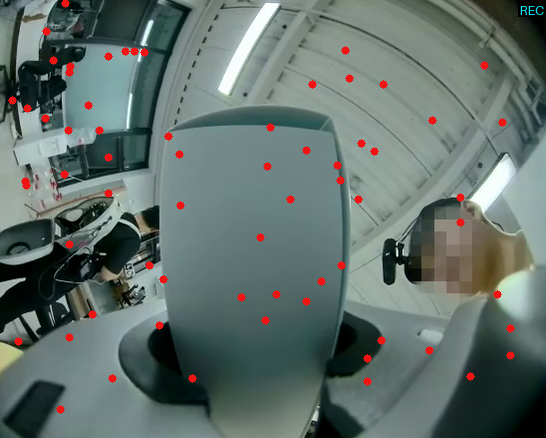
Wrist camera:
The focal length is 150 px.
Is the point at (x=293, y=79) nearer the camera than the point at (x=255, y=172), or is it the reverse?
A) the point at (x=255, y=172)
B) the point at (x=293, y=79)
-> A
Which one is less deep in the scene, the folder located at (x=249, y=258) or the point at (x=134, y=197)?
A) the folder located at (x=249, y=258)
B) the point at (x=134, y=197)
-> A
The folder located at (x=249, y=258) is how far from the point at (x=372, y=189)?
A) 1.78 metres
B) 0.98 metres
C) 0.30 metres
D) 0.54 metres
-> A
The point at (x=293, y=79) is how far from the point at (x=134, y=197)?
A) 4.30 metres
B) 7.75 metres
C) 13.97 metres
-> A
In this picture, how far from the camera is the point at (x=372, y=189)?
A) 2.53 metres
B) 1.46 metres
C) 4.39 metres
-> B
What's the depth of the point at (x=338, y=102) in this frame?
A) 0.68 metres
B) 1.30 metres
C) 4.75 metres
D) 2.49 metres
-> B
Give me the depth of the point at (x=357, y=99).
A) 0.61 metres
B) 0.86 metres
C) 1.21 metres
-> C
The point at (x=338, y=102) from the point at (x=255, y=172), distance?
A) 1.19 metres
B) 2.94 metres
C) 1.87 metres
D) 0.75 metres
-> C
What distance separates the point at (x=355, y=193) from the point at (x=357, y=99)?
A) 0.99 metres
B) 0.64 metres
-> A
